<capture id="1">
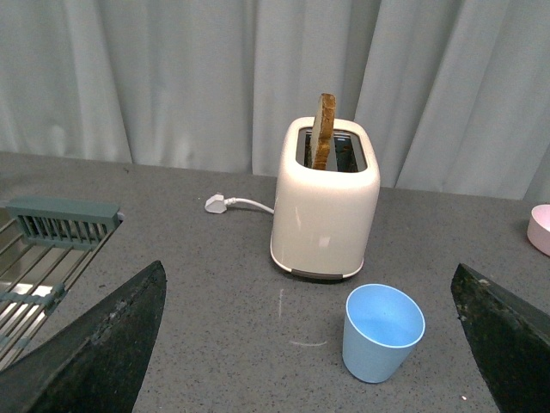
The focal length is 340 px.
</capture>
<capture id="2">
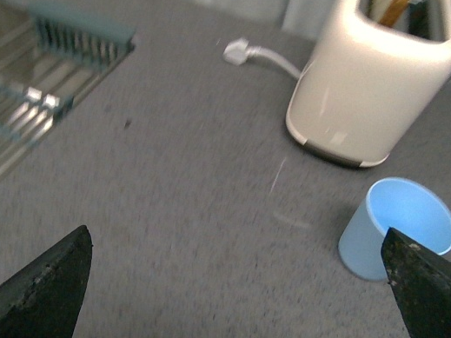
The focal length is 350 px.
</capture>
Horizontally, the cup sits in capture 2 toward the right.
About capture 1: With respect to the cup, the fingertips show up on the left side of the frame.
